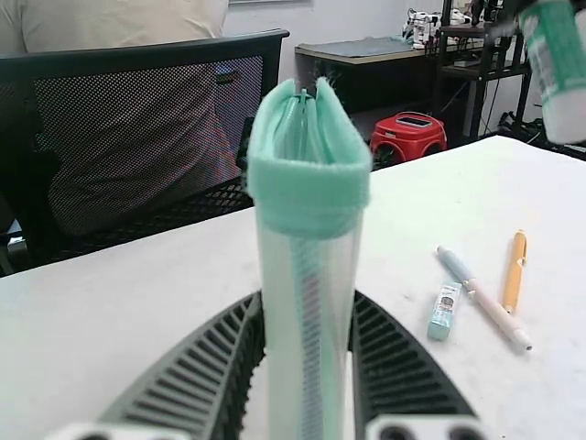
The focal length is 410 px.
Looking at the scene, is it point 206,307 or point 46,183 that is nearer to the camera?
point 206,307

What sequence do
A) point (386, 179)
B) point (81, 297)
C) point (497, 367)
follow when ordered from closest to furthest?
point (497, 367) → point (81, 297) → point (386, 179)

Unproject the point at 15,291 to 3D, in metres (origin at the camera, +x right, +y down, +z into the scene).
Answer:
(-0.293, 0.075, 0.435)

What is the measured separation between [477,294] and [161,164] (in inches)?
22.77

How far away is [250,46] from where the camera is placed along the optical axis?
716 millimetres

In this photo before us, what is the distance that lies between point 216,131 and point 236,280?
1.428ft

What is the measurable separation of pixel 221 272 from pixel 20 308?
198mm

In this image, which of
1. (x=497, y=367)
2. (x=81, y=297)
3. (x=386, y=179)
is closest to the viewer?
(x=497, y=367)

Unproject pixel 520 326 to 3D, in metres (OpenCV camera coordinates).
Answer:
(0.181, 0.085, 0.332)

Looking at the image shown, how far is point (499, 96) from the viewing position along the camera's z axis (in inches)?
104.98

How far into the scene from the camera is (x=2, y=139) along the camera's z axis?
0.617 metres

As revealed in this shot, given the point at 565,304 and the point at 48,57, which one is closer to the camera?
the point at 565,304

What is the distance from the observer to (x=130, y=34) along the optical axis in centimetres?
68.1

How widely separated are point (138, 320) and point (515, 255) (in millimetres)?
367

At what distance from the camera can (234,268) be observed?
1.445 feet

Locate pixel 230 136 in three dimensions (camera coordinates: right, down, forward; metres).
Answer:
(-0.125, -0.163, 0.807)

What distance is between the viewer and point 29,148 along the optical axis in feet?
2.093

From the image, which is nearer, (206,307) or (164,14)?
(206,307)

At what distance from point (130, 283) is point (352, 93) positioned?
2.505 meters

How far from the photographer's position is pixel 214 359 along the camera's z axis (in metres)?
0.106

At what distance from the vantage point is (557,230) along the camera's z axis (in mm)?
451

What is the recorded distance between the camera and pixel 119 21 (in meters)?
0.667

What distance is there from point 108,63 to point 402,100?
8.492 ft
